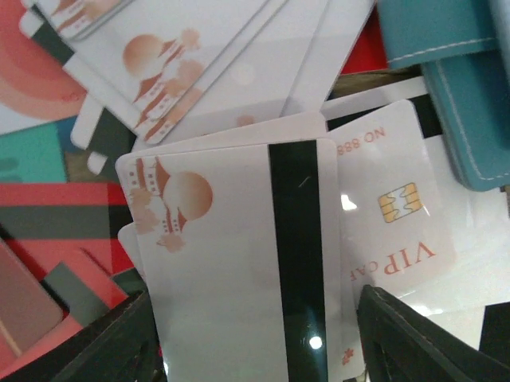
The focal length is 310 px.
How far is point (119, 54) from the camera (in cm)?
8.9
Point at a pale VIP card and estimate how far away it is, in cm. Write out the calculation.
Pixel: (397, 244)
Edges: (364, 117), (410, 292)
Span in pixels = √((410 - 364)² + (292 - 117)²) = 181 px
Physical span ≈ 5.3 cm
Depth = focal length × physical span / span in pixels = 310 × 5.3 / 181 = 9.1 cm
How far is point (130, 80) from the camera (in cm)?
9.0
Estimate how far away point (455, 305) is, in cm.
9.7
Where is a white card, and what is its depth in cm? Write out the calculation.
Pixel: (346, 16)
Edges: (310, 50), (343, 64)
Span in pixels = √((343 - 310)² + (64 - 50)²) = 36 px
Physical span ≈ 1.0 cm
Depth = focal length × physical span / span in pixels = 310 × 1.0 / 36 = 8.6 cm
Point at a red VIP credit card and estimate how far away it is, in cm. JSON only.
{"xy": [49, 220], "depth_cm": 9.5}
